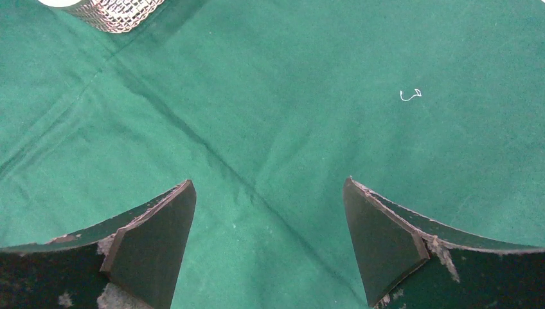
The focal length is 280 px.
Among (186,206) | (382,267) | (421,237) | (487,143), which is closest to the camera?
(421,237)

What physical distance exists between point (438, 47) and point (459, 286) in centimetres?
24.6

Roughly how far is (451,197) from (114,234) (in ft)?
0.83

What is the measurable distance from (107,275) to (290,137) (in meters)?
0.19

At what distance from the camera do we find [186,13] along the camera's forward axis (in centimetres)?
25.2

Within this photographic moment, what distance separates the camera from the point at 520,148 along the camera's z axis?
23.5 centimetres

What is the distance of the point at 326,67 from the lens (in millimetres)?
245

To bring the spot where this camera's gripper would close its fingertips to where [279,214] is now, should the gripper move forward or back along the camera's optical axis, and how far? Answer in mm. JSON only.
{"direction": "forward", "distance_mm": 89}

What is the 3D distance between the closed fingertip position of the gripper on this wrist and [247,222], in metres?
0.10

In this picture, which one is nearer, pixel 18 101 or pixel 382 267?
pixel 382 267

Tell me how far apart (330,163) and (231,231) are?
0.338ft

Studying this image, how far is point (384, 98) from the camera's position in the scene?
24.1 cm

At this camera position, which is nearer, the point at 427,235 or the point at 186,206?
the point at 427,235

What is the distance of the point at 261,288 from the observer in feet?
0.77

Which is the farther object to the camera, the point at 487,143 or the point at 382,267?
the point at 487,143

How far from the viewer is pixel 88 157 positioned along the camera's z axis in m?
0.25

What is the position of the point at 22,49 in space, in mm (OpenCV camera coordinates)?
(-230, -98, 256)

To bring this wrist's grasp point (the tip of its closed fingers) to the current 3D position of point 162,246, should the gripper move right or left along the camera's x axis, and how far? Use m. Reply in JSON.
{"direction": "left", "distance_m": 0.039}

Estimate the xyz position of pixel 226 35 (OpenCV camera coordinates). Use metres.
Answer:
(-0.040, -0.108, 0.250)

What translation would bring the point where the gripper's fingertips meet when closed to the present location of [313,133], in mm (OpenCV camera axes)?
(38, -36, 92)

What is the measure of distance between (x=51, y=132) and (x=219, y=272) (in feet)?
0.65

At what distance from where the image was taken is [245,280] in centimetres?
23.6

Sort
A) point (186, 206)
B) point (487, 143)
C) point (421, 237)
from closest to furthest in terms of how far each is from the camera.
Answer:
point (421, 237), point (186, 206), point (487, 143)

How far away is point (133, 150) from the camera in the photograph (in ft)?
0.81

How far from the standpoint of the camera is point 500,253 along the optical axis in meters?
0.05

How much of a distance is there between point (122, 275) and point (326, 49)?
230 millimetres

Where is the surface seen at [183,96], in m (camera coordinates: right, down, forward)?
(-0.078, -0.052, 0.247)
